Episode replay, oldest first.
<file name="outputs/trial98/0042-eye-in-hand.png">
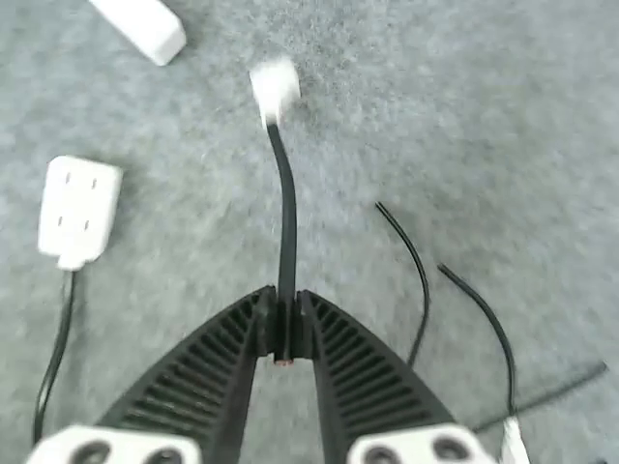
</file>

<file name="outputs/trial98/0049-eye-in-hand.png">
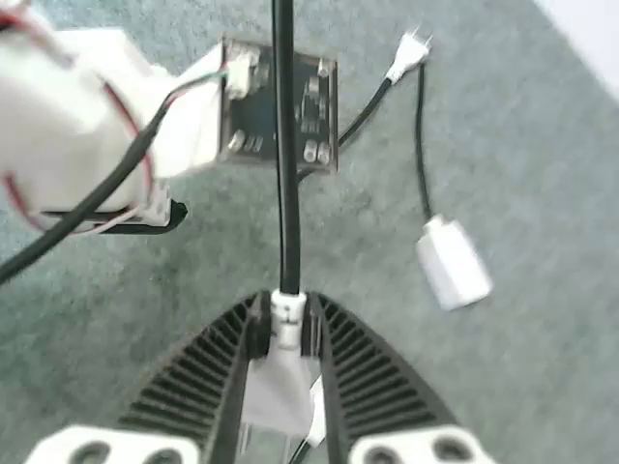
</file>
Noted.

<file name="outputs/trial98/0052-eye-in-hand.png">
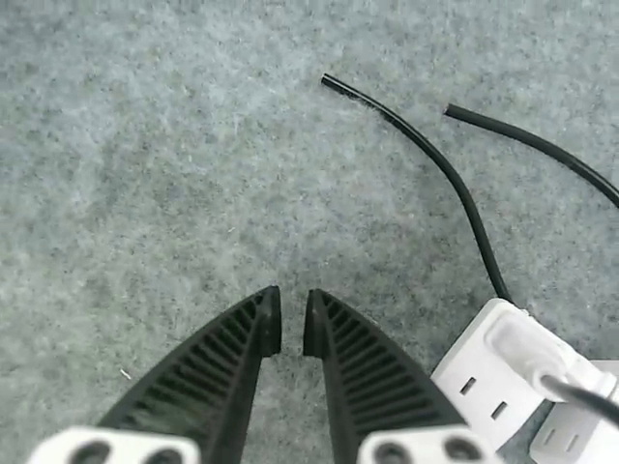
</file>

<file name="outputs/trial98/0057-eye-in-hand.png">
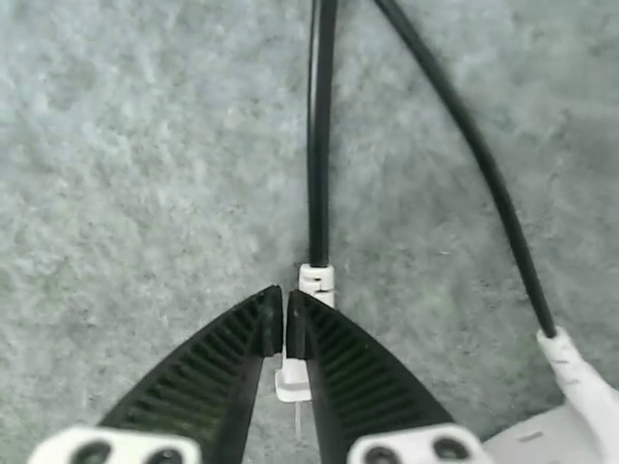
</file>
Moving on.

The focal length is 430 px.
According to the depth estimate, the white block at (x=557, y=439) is 13.8 centimeters from the camera.
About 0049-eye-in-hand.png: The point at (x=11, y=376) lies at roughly 22.0 centimeters from the camera.
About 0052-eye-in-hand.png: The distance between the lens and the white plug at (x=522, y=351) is 14.6 centimeters.
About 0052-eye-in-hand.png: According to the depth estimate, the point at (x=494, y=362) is 15.7 centimeters from the camera.
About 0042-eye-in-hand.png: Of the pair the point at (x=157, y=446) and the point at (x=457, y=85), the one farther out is the point at (x=457, y=85).
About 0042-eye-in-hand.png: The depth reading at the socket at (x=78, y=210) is 23.3 centimeters.
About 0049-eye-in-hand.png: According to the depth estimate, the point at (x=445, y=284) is 27.2 centimeters from the camera.
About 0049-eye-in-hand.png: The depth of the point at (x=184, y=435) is 7.8 centimeters.
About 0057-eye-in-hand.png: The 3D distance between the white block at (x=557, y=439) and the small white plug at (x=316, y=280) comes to 9.3 centimeters.
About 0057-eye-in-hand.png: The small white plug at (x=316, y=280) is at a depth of 12.3 centimeters.
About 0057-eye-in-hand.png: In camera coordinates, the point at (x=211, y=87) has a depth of 10.6 centimeters.
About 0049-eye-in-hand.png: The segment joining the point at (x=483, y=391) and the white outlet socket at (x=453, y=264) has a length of 8.3 centimeters.
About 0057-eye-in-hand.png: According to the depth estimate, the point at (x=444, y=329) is 13.4 centimeters from the camera.
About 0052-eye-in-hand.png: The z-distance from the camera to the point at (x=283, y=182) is 17.3 centimeters.
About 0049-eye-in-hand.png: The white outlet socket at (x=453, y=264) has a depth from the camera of 26.5 centimeters.
